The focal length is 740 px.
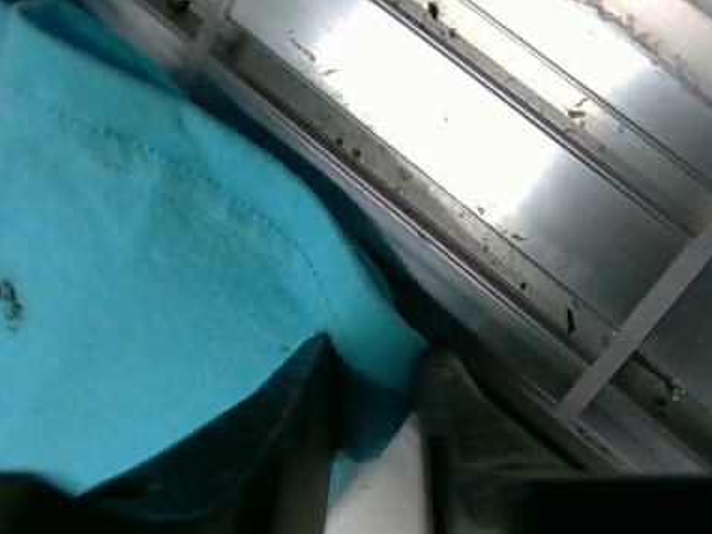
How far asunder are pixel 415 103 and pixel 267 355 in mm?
58

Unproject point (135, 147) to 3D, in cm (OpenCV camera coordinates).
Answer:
(-4.2, -2.3, 14.4)

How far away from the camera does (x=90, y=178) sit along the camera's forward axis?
0.150m

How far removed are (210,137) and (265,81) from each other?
0.060 ft

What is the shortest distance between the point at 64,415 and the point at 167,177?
0.226 feet

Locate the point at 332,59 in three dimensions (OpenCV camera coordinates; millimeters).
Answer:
(-4, -40, 141)

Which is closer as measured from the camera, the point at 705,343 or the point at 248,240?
the point at 705,343

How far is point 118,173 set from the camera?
0.482 ft

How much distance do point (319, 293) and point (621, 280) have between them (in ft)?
0.183

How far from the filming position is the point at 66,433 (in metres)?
0.179

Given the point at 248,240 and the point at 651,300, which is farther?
the point at 248,240

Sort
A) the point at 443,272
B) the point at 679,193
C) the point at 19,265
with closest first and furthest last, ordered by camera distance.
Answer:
the point at 679,193 → the point at 443,272 → the point at 19,265

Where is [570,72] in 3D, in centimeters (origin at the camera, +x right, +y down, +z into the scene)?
(3.6, -3.3, 12.1)

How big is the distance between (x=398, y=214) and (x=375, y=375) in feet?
0.103

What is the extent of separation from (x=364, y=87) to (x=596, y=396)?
0.072 m

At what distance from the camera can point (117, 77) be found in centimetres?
14.0

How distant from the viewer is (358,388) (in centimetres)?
14.5

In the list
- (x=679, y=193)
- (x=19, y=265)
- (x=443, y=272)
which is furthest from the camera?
(x=19, y=265)

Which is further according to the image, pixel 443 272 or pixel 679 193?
pixel 443 272

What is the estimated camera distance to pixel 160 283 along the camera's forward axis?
0.506 ft

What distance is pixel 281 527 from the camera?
0.320 feet

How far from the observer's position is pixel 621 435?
0.134 meters

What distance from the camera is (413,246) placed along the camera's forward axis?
0.143 m
